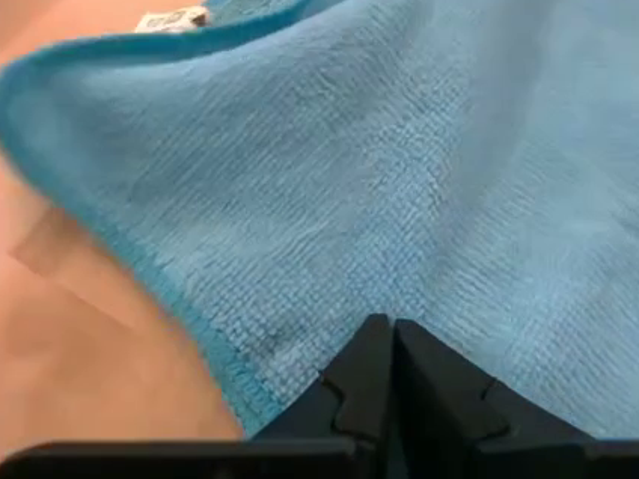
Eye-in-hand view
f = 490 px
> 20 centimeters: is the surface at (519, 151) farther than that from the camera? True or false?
False.
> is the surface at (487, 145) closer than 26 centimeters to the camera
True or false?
True.
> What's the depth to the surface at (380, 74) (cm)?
13 centimeters.
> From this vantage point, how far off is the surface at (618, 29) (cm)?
14 centimeters.
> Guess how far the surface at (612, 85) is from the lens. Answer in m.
0.14 meters.
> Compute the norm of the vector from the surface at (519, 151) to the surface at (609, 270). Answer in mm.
39 millimeters.
